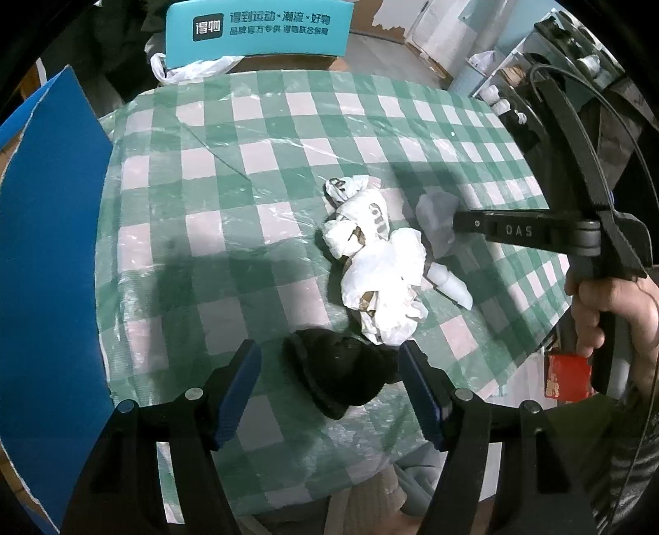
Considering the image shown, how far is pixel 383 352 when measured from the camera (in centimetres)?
15.3

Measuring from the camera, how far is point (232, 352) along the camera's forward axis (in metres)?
0.150

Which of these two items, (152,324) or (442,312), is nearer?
(152,324)

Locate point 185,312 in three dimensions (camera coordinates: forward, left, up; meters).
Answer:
(0.145, 0.093, -0.022)

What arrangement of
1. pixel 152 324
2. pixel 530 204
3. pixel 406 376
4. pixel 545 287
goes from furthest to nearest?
1. pixel 530 204
2. pixel 545 287
3. pixel 152 324
4. pixel 406 376

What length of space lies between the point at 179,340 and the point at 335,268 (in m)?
0.124

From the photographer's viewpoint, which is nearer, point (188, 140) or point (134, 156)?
point (134, 156)

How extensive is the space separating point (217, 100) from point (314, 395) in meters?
0.276

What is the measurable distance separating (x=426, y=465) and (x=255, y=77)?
85.6 centimetres

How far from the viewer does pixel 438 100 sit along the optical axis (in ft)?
0.938

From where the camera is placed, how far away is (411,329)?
0.175 m

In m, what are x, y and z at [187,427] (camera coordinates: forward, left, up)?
(0.057, 0.042, -0.045)

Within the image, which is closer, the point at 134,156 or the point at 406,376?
the point at 406,376

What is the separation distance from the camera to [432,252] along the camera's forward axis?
218 mm

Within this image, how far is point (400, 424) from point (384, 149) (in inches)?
10.31

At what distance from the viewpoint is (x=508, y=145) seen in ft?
1.017

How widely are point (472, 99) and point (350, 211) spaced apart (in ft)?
1.301

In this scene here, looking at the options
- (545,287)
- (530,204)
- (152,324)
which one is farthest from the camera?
(530,204)

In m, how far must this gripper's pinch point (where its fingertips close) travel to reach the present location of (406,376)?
0.047

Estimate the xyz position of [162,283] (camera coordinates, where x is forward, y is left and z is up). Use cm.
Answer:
(14.3, 11.1, -0.4)

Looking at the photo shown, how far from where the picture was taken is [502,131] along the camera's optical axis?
31.4 centimetres

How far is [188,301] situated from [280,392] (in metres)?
0.086

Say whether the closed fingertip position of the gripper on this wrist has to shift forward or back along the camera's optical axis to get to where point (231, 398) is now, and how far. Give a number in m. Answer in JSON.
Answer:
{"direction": "back", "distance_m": 0.054}

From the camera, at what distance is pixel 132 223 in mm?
141

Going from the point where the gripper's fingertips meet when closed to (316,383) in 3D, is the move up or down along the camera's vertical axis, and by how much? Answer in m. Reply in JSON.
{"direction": "down", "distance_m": 0.025}

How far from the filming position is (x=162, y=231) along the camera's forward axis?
15.2 centimetres

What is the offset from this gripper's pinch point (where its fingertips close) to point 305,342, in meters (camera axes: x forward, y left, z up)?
(0.019, 0.013, -0.004)
